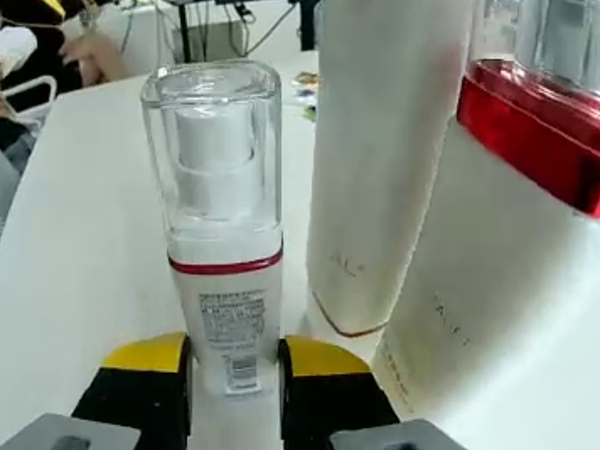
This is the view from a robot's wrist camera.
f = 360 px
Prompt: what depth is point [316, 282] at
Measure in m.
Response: 0.131 meters.

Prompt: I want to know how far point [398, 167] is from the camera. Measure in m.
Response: Looks like 0.078 meters.

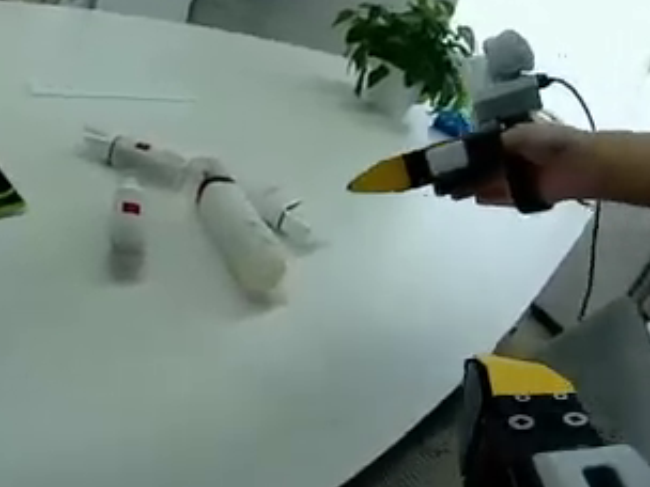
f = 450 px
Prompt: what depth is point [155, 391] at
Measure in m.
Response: 0.268 meters.

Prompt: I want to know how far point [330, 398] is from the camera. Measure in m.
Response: Looks like 0.333 meters.

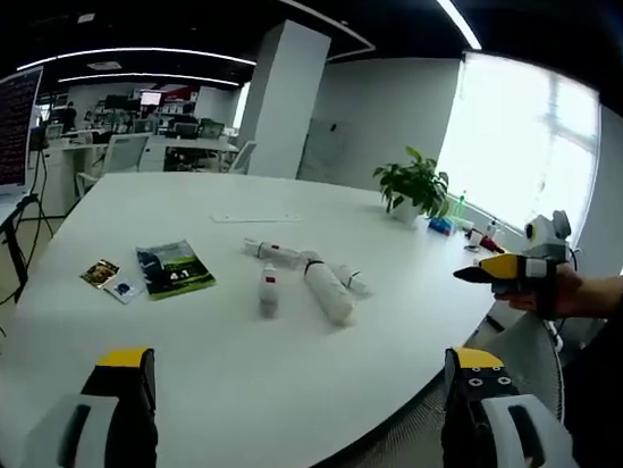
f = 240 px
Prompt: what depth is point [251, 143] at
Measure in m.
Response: 1.925 meters.

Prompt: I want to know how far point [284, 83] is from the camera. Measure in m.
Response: Looks like 2.607 meters.

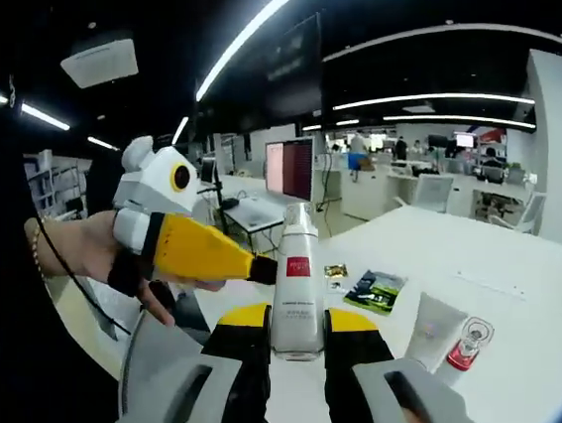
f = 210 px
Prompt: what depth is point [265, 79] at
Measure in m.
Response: 0.705 meters.

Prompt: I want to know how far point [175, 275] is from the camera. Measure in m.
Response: Looks like 0.167 meters.

